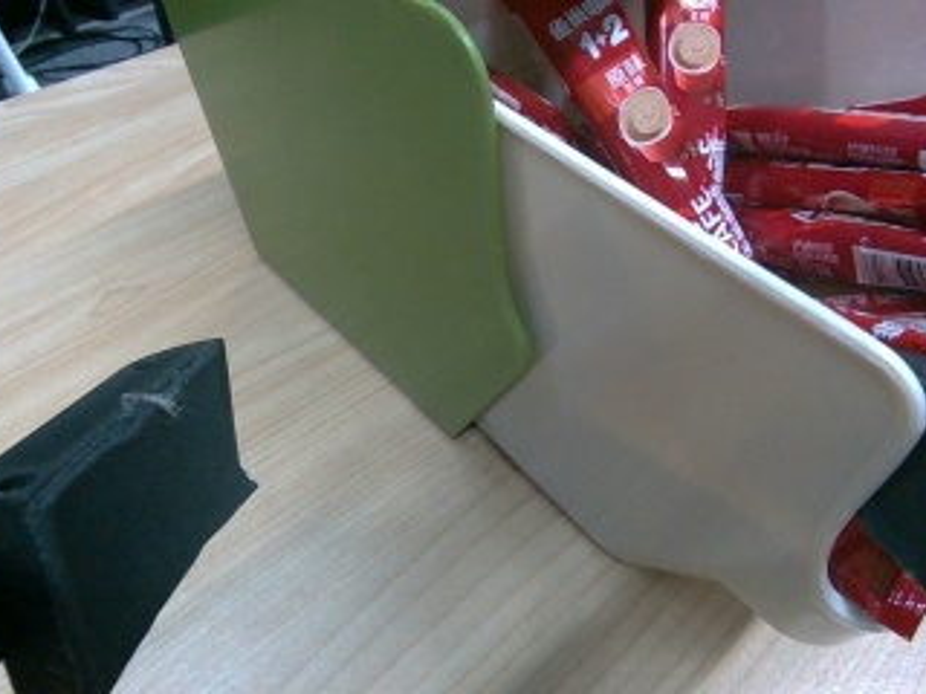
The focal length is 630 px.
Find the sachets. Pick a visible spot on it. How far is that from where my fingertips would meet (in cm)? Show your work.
Where the fingertips would meet: at (531, 389), depth ≈ 11.4 cm
Sachets: at (907, 146), depth ≈ 16.0 cm
Forward = object depth − fingertip depth = 16.0 − 11.4 = 4.6 cm
Right of the fingertips ≈ 10.1 cm
Down from the fingertips ≈ -5.9 cm
Distance = √(forward² + right² + down²) = √(4.6² + 10.1² + (-5.9)²) = 12.6 cm
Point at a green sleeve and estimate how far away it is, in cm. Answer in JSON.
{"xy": [354, 189], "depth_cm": 15.0}
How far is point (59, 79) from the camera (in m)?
1.558
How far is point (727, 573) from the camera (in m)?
0.114
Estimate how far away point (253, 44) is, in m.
0.150
